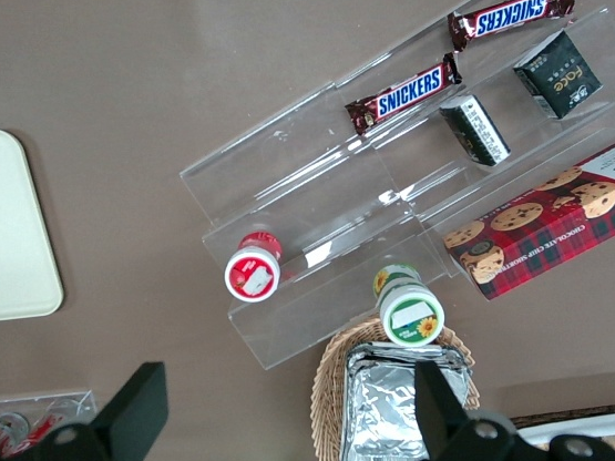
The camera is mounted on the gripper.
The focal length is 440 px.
(1) Need depth of the surface at column 197, row 286 from the camera. In metres, please. Answer in JSON.
Solution: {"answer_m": 0.617}
(2) Need depth of the surface at column 385, row 152 from the camera. In metres, please. Answer in JSON.
Solution: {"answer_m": 0.567}
(3) Need depth of the surface at column 108, row 231 from the camera. In metres, please. Answer in JSON.
Solution: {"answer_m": 0.598}
(4) Need depth of the surface at column 495, row 215 from the camera. In metres, please. Answer in JSON.
Solution: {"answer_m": 0.464}
